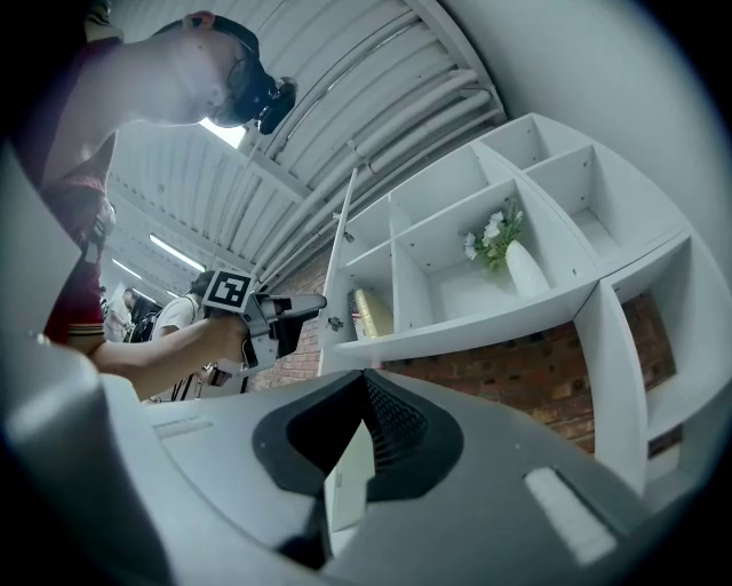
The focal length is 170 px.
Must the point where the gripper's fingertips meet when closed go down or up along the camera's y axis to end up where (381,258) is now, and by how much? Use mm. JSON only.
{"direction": "up", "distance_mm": 162}

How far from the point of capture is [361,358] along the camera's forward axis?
642 millimetres

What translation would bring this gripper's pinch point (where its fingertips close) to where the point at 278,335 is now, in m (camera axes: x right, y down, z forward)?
(-0.139, 0.027, 0.155)

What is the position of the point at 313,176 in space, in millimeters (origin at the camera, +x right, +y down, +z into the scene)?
(-551, -1147, 1569)

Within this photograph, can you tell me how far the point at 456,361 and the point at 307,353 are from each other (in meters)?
0.99

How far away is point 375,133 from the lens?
94.1cm

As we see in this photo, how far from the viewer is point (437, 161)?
0.58 metres

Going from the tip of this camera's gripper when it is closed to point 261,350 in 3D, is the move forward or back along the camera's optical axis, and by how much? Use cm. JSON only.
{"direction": "forward", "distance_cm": 11.2}

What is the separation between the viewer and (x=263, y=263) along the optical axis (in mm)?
2175

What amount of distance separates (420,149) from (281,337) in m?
1.41

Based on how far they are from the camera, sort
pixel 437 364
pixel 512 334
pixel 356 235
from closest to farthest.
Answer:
pixel 512 334, pixel 437 364, pixel 356 235

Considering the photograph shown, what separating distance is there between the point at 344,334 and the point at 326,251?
1314mm

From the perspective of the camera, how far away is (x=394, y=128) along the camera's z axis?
2.927 feet

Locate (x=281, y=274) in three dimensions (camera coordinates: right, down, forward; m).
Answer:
(-1.275, -0.203, 2.425)

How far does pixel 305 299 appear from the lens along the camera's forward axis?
11.05 inches

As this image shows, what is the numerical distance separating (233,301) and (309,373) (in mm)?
1019

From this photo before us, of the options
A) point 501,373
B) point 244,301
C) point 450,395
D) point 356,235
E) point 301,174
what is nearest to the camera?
point 450,395

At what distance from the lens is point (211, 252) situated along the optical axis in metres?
2.28

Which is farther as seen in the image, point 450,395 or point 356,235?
point 356,235

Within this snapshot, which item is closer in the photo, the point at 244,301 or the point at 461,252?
the point at 244,301

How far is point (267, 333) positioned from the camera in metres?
0.23

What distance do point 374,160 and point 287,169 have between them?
98.9cm

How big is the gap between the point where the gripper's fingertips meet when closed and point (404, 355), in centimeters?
49.4

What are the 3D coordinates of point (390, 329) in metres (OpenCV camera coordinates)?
(0.083, 0.148, 0.603)

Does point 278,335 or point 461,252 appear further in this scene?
point 461,252

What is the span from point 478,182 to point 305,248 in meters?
1.80

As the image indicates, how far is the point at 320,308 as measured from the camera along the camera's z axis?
0.980ft
